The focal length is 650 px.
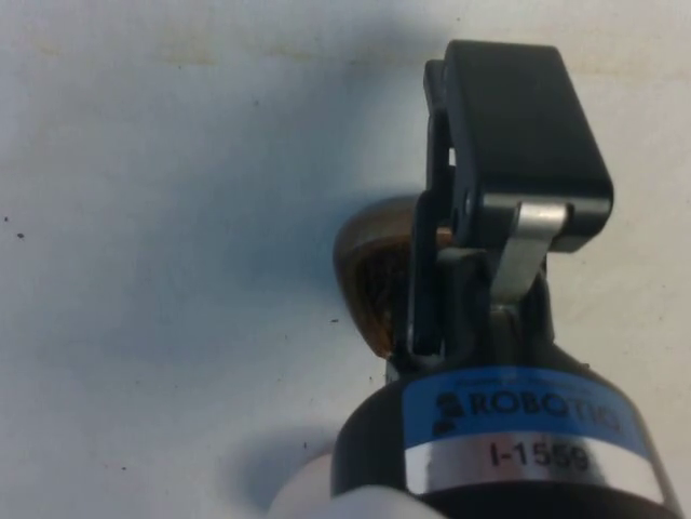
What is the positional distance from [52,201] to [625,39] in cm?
23.3

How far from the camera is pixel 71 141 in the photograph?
0.26 m

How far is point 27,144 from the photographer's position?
0.26m

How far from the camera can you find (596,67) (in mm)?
242

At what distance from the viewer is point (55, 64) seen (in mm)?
238

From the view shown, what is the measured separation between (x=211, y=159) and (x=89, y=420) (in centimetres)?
19.5

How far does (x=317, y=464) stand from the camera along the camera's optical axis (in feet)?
1.25

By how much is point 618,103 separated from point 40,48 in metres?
0.21

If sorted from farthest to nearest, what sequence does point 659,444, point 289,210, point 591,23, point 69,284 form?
point 659,444, point 69,284, point 289,210, point 591,23

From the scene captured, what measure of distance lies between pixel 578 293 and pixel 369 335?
103mm

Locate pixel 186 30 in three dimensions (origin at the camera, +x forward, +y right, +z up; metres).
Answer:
(0.231, -0.056, 0.084)

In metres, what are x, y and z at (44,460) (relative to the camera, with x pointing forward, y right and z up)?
(0.403, -0.184, -0.115)

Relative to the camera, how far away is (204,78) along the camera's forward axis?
0.24 meters

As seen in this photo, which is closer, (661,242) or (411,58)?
(411,58)

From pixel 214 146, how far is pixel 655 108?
17.2 centimetres

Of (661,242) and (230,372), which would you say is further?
(230,372)

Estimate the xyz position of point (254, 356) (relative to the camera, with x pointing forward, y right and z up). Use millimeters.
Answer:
(344, -49, -45)

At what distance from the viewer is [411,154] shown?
0.868ft

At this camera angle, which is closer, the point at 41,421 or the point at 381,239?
the point at 381,239

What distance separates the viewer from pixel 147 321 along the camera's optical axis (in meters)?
0.33

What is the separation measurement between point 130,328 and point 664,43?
0.865ft

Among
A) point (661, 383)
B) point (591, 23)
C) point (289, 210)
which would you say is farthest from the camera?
point (661, 383)

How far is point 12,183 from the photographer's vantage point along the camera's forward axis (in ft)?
0.89
